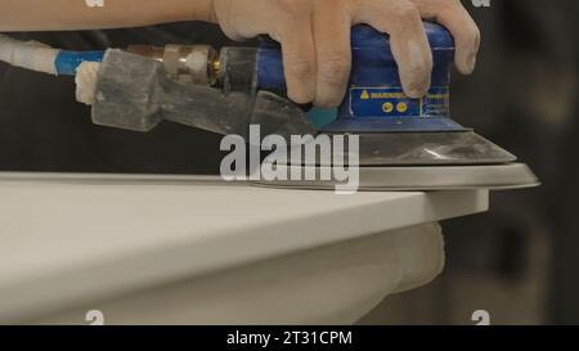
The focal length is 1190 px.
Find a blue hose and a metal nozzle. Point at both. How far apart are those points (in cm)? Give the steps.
Blue hose: pixel (75, 61), depth ≈ 64.7 cm
Metal nozzle: pixel (184, 62), depth ≈ 62.8 cm
Difference across the image ≈ 6.1 cm
Depth difference = 64.7 - 62.8 = 1.9 cm
Distance = √(difference across the image² + depth difference²) = √(6.1² + 1.9²) = 6.4 cm
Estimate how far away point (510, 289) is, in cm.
80.7
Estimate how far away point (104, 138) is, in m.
0.77
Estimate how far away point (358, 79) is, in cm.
60.1
